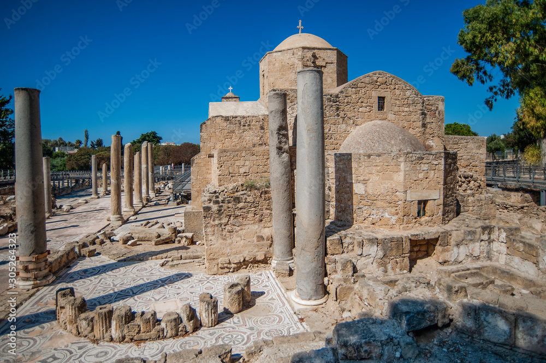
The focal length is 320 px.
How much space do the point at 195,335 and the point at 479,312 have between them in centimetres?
417

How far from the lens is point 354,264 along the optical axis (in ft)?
21.7

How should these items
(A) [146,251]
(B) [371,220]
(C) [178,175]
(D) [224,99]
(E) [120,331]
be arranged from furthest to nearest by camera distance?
(C) [178,175], (D) [224,99], (A) [146,251], (B) [371,220], (E) [120,331]

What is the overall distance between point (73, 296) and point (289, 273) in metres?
4.28

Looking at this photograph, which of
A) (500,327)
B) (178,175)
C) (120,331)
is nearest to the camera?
(500,327)

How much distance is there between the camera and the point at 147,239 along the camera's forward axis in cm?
1087

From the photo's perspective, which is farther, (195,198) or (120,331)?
(195,198)

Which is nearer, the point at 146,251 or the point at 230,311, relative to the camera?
the point at 230,311

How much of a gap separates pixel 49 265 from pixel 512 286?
390 inches

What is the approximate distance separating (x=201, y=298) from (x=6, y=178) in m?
29.2

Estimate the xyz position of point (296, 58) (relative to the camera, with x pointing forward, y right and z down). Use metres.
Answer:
(11.52, 0.87, -4.48)

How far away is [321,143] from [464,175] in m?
4.95

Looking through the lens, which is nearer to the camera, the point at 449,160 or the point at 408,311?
the point at 408,311

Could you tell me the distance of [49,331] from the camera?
521cm

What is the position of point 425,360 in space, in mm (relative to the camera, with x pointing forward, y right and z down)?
(3934, 1903, 2233)

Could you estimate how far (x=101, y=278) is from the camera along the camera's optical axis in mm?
7664

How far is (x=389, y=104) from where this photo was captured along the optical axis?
9430 mm

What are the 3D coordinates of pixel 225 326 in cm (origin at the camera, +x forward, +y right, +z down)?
(537, -81, 247)

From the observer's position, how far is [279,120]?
7242 millimetres

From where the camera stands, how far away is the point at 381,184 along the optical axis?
7195mm

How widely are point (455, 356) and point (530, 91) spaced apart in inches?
648

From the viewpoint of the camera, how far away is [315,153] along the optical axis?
230 inches

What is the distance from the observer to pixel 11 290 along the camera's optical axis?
6.83m
